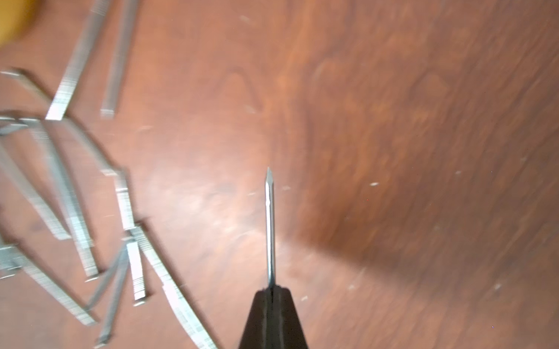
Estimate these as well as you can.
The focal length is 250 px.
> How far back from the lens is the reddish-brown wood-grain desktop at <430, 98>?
94 mm
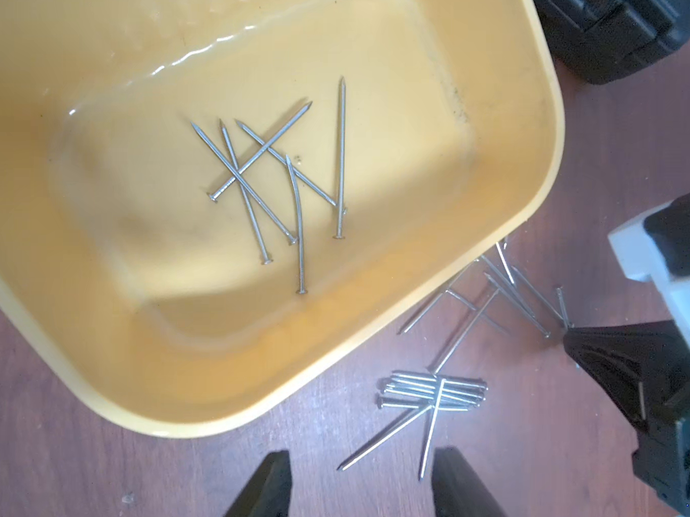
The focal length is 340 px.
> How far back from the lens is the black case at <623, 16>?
190 mm
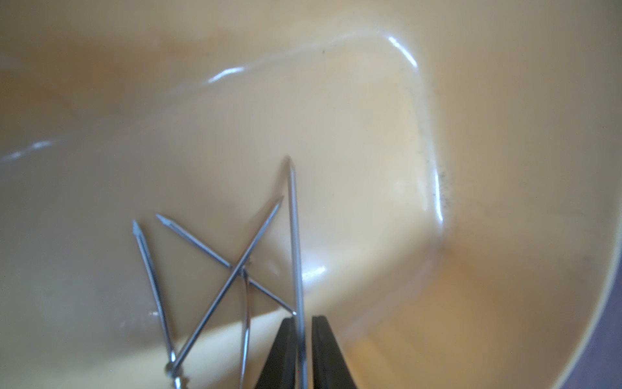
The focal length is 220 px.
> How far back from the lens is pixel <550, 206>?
84 mm
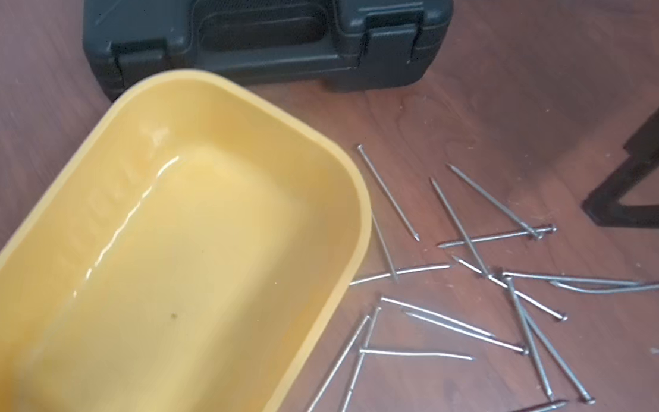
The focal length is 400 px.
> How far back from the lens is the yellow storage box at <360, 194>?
221 mm
